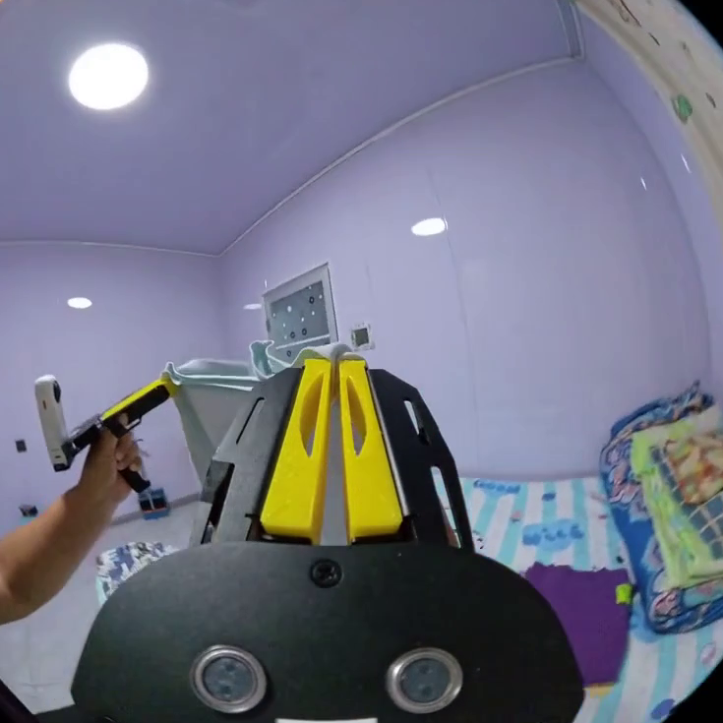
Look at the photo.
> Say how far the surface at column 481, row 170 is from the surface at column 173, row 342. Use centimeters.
It comes to 320.7 centimeters.
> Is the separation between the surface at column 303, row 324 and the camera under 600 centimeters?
Yes.
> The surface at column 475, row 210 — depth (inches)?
Roughly 53.4 inches.
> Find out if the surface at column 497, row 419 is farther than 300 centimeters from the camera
No.
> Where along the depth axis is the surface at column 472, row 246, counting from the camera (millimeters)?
Around 1403 millimeters.
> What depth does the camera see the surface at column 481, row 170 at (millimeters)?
The surface at column 481, row 170 sits about 1286 millimeters away.
